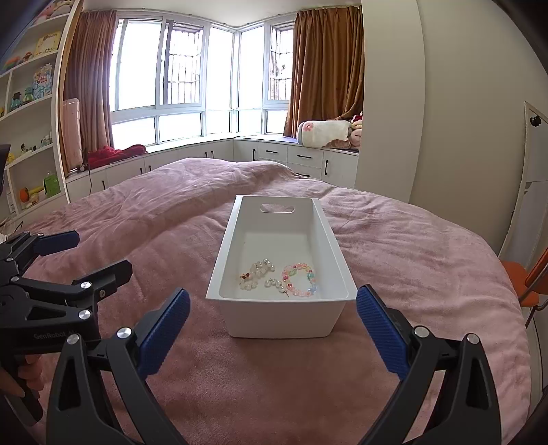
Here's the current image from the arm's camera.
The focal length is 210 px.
What's the camera depth reading for the spot at pixel (149, 90) (m)?
I'd estimate 1.66 m.
the spot at pixel (253, 219) further than 1.1 m from cam
no
From this vantage point, how far off is the spot at pixel (268, 326) (m)?
0.26 m.
Checking: how far is the spot at pixel (287, 163) from my camera right now (m)?
The spot at pixel (287, 163) sits about 1.91 m away.
The spot at pixel (320, 172) vs the spot at pixel (354, 342): how much deeper into the scene is the first (m)?
The gap is 1.48 m.
What distance separates the spot at pixel (340, 152) from the camera (m)?
It's about 1.55 m away.
